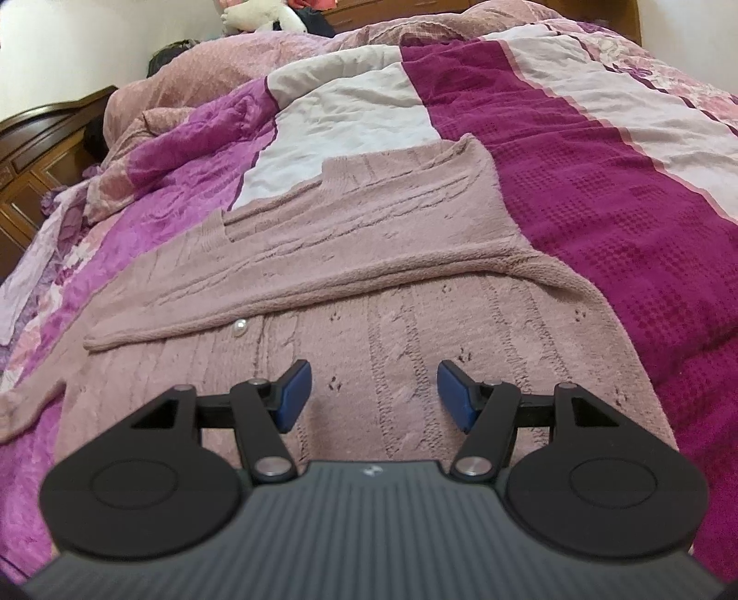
cardigan visible?
=> yep
If I'm looking through this camera, how far away is the bed @ [599, 194]?
=> Judging by eye, the bed @ [599, 194] is 232 mm from the camera.
